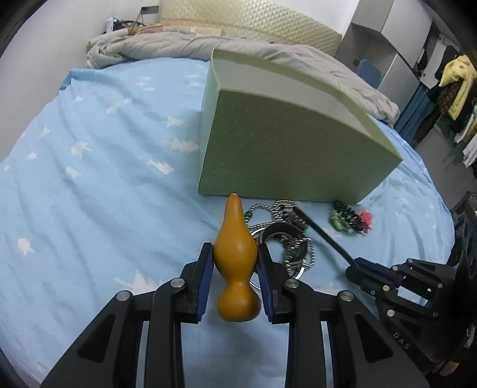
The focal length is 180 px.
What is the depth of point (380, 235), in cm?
21.4
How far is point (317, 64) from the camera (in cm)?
82.7
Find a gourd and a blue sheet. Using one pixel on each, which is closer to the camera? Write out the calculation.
Gourd: at (234, 247), depth ≈ 10.7 cm
Blue sheet: at (103, 210), depth ≈ 14.4 cm
Comparison: 10.7 < 14.4
Answer: gourd
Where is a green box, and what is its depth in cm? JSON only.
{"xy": [280, 134], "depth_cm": 13.1}
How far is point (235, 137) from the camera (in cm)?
12.8
